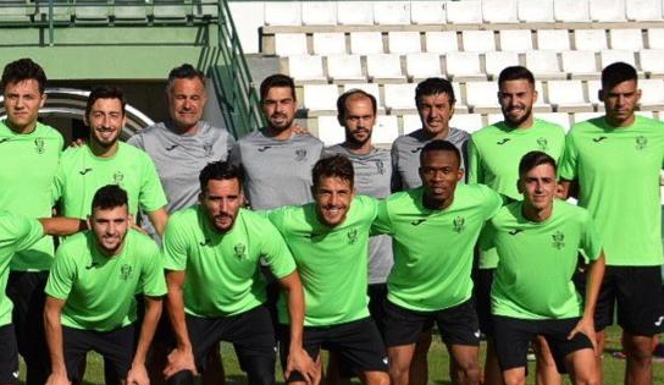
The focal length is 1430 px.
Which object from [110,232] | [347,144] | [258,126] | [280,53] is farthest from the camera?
[280,53]

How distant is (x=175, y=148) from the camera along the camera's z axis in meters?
7.68

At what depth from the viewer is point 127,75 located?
14051mm

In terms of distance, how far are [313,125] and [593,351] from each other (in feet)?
26.0

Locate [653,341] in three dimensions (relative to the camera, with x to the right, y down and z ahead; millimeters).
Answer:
(1674, 775, 7620)

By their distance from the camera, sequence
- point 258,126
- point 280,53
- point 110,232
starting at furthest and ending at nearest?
point 280,53 > point 258,126 > point 110,232

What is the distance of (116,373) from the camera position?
22.9ft

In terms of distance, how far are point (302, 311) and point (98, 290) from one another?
0.96m

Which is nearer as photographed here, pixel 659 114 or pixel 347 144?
pixel 347 144

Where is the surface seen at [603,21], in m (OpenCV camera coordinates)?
(3.24, -2.04, 17.26)

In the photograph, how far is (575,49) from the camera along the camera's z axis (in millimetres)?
16639

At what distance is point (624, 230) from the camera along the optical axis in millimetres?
7484

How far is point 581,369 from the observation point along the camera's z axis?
7026 mm

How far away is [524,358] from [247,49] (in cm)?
1059

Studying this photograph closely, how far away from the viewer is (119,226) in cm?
642

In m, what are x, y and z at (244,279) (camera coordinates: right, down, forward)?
(-0.42, 0.42, 6.89)

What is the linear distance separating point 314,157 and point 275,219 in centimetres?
73

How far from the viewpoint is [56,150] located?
716cm

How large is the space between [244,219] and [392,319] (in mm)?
930

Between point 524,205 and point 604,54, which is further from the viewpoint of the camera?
point 604,54

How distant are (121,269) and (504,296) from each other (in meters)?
1.89

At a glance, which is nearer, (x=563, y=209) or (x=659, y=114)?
(x=563, y=209)

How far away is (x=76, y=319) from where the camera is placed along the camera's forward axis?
22.2 feet
